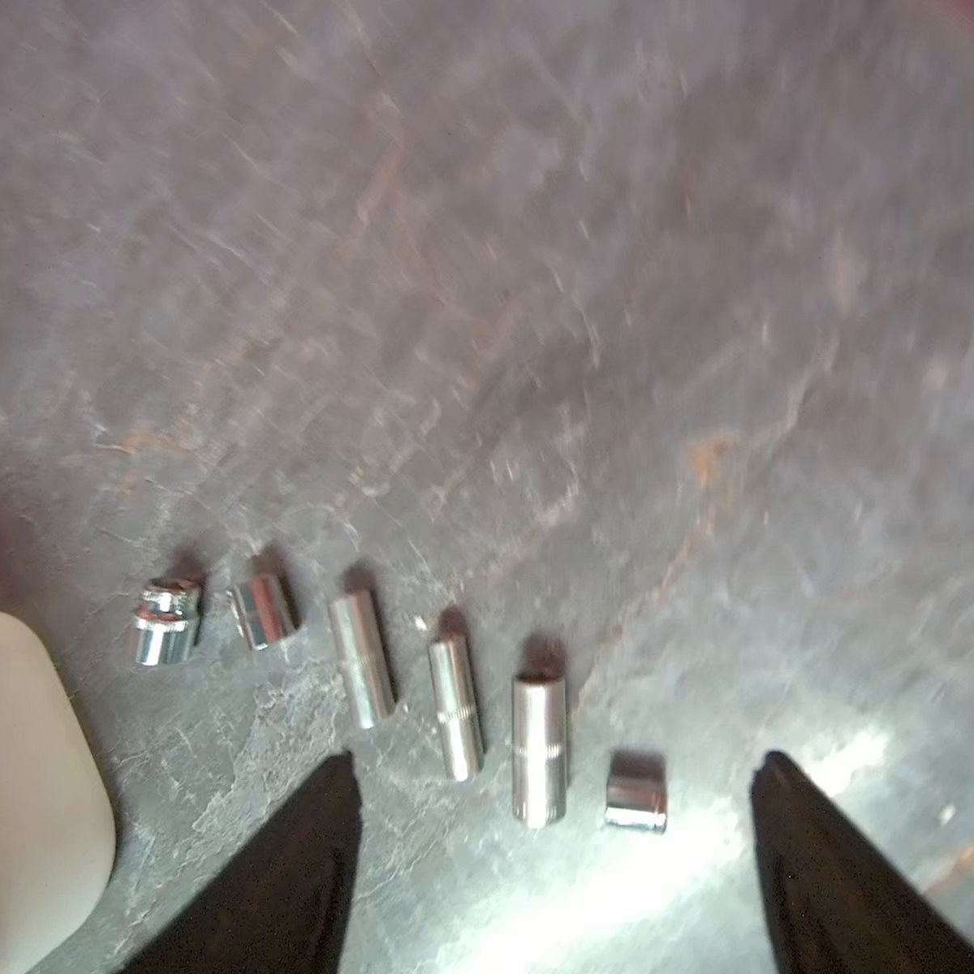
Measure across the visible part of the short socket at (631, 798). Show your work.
True size ≈ 2.2 cm
Opposite edges: (606, 794), (665, 804)
Size in the image = √((665 − 606)² + (804 − 794)²) = 60 px
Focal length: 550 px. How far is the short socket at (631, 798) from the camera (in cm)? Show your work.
Depth = focal length × true size ÷ size in the image = 550 × 2.2 ÷ 60 = 20.2 cm
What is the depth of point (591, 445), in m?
0.214
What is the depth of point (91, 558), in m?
0.257
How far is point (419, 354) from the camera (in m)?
0.230
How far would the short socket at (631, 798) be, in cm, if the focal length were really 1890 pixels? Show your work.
Depth = focal length × true size ÷ size in the image = 1890 × 2.2 ÷ 60 = 69.3 cm
